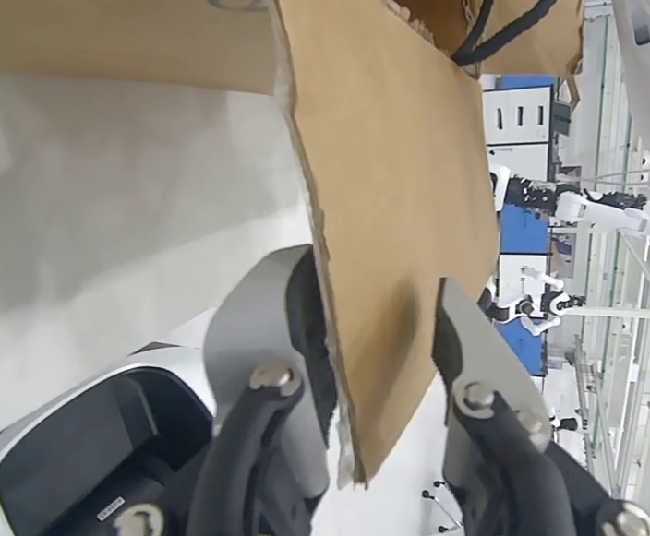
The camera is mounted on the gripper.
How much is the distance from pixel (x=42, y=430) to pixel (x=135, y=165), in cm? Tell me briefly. I'd say 45.3 centimetres.
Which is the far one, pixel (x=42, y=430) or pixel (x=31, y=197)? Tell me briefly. Pixel (x=42, y=430) is the more distant one.
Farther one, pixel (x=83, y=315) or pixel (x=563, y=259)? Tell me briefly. Pixel (x=563, y=259) sits farther back.
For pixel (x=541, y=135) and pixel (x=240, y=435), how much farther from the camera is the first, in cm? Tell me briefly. 275.5 centimetres farther.
